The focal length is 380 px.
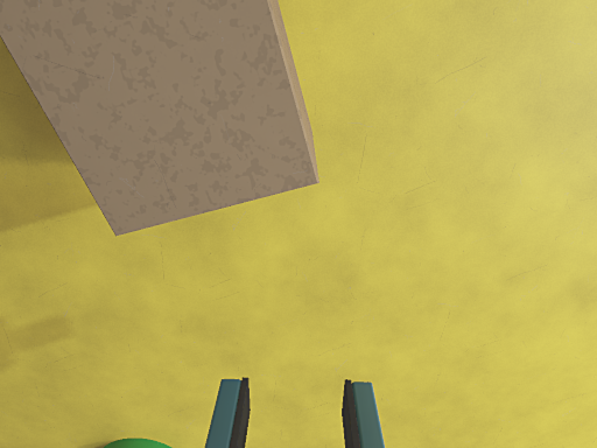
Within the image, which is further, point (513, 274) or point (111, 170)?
point (513, 274)

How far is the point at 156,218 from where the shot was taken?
15.5 cm

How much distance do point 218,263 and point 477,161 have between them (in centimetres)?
18.4

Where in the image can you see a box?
(167,100)

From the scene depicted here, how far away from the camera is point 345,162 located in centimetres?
23.5

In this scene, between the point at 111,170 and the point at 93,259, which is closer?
the point at 111,170

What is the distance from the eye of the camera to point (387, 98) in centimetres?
21.7

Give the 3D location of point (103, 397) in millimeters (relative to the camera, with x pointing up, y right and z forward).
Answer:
(-153, -172, 334)

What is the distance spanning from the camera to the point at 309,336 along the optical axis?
0.988 ft

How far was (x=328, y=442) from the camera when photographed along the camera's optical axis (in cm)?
36.5

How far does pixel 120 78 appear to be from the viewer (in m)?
0.130

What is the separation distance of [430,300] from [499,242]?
6.4 cm

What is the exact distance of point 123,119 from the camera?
137mm

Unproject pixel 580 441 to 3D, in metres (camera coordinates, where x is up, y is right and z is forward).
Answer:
(-0.210, 0.272, 0.365)

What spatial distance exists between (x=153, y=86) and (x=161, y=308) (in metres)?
0.199

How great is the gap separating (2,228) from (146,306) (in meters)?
0.108

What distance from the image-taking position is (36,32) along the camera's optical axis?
12.4 centimetres

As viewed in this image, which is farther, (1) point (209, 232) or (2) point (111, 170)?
(1) point (209, 232)
